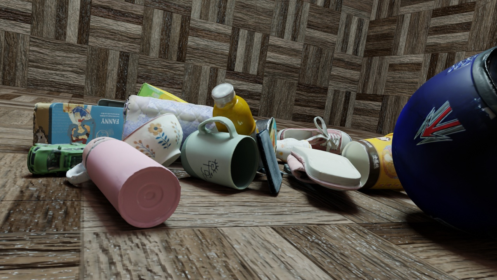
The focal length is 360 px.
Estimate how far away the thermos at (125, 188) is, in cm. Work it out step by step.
Opposite edges: (91, 140), (169, 217)
Real size across the view ≈ 13.1 cm
Size in pixels = sqrt((169 - 91)^2 + (217 - 140)^2) = 110 px
Depth = focal length * real size / size in pixels = 360 * 13.1 / 110 = 42.9 cm
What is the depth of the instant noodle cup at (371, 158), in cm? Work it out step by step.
Opposite edges: (390, 133), (400, 190)
Real size across the view ≈ 11.4 cm
Size in pixels = sqrt((400 - 390)^2 + (190 - 133)^2) = 58 px
Depth = focal length * real size / size in pixels = 360 * 11.4 / 58 = 70.8 cm
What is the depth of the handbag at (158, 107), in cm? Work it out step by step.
Opposite edges: (124, 110), (212, 116)
Real size across the view ≈ 17.2 cm
Size in pixels = sqrt((212 - 124)^2 + (116 - 110)^2) = 88 px
Depth = focal length * real size / size in pixels = 360 * 17.2 / 88 = 70.4 cm
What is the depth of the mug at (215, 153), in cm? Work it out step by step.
Opposite edges: (180, 153), (259, 153)
Real size across the view ≈ 12.5 cm
Size in pixels = 259 - 180 = 79 px
Depth = focal length * real size / size in pixels = 360 * 12.5 / 79 = 57.0 cm
